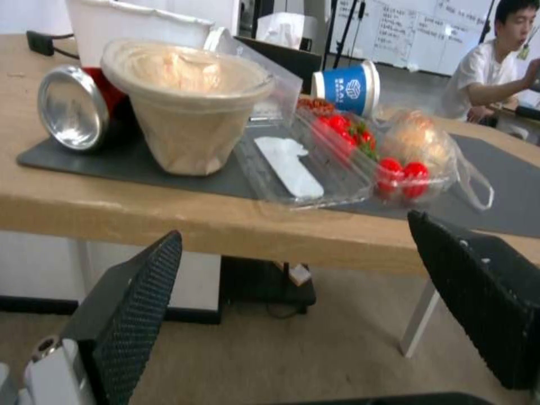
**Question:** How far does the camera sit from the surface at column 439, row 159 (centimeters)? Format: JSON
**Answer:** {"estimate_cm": 30.8}

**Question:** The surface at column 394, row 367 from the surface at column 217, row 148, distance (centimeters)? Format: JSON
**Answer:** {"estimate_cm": 113.9}

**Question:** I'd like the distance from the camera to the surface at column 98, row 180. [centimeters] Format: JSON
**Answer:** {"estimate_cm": 20.4}

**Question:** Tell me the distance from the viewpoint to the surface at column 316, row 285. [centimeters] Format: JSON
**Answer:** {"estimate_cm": 137.5}

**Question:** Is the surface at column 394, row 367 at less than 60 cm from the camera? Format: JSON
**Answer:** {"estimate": false}

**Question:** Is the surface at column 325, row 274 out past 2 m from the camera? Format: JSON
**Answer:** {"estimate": false}

